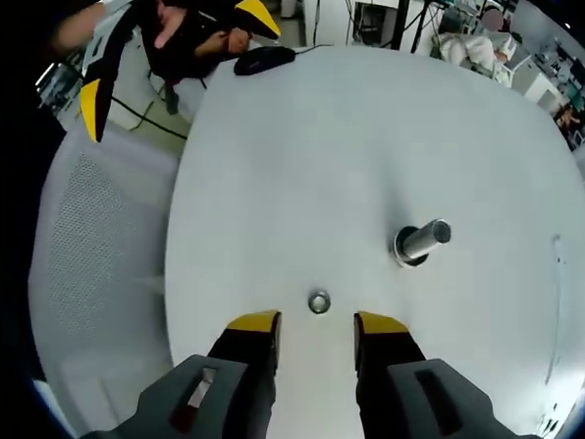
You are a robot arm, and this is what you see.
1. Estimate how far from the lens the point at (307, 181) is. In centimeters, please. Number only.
19.9
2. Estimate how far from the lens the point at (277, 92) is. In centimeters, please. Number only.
25.4
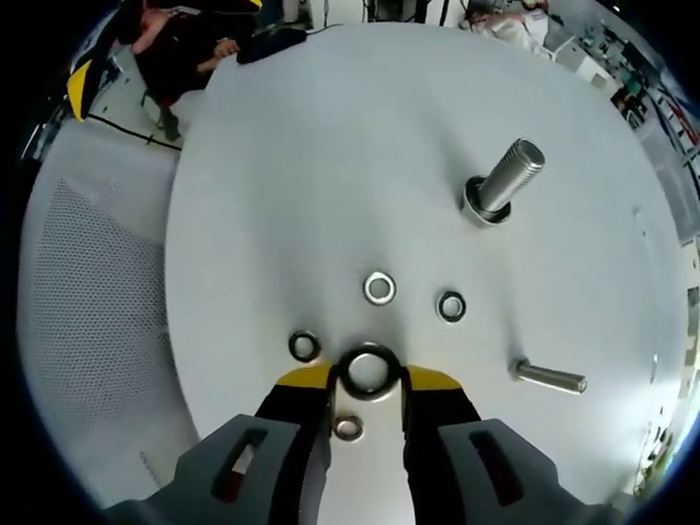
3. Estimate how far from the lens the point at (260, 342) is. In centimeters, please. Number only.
12.4
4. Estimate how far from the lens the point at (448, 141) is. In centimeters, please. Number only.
15.2
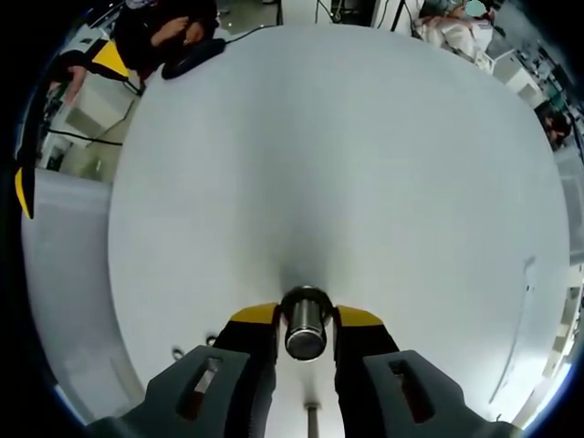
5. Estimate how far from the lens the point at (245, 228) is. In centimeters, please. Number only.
14.6
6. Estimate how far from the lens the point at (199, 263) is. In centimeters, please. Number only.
14.3
